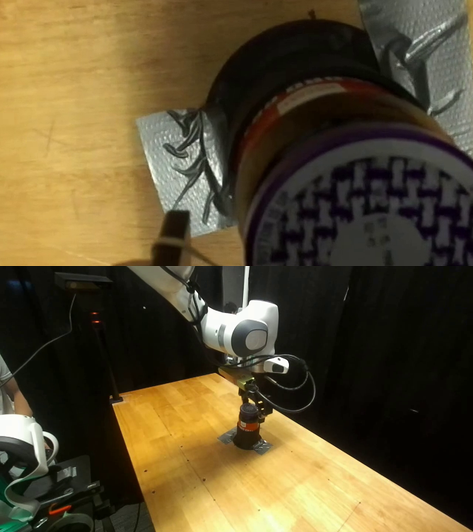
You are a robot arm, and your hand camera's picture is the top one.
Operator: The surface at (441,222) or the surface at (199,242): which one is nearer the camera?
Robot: the surface at (441,222)
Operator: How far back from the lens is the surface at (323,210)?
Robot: 125 mm
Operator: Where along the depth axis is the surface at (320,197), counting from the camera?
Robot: 125 mm
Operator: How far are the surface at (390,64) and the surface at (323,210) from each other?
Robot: 144 mm
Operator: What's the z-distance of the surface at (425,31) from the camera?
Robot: 247 mm
